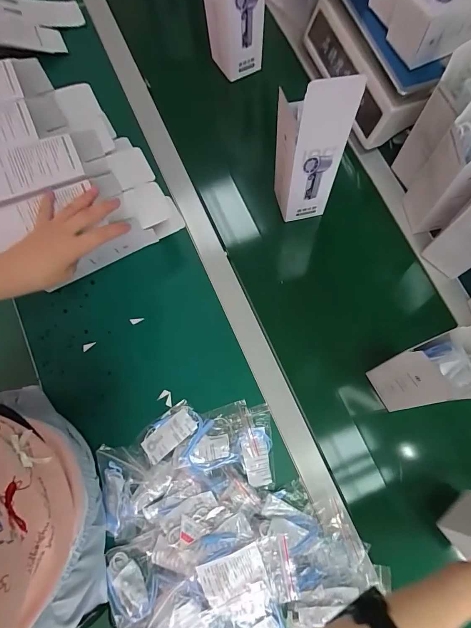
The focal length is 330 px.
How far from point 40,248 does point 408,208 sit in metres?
0.559

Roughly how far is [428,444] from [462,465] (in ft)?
0.262

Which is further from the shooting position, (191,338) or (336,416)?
(336,416)

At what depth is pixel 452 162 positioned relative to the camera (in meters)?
0.472

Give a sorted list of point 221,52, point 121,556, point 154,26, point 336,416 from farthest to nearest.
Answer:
point 154,26 → point 336,416 → point 221,52 → point 121,556

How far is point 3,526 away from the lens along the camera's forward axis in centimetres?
22.0

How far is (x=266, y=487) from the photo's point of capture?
442mm

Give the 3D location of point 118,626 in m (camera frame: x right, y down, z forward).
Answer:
(-0.149, 0.403, 0.403)

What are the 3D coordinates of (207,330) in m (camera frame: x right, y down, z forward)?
(-0.044, 0.033, 0.571)

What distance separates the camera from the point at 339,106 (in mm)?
408

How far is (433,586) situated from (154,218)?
21.98 inches

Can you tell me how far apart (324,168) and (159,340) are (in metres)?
0.364

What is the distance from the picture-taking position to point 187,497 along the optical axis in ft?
1.431

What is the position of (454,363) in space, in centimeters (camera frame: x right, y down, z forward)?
(23.6, 5.5, 33.0)

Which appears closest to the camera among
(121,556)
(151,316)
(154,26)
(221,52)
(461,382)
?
(461,382)

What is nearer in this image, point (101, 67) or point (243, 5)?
point (243, 5)

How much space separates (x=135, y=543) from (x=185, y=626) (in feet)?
0.385

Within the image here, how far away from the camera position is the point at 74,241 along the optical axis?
423 millimetres

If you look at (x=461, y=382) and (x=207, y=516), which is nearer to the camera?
(x=461, y=382)

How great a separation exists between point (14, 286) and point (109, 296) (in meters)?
0.178

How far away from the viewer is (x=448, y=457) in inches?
26.69

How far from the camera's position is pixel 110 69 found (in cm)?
71.5

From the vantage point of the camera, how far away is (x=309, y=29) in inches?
27.10
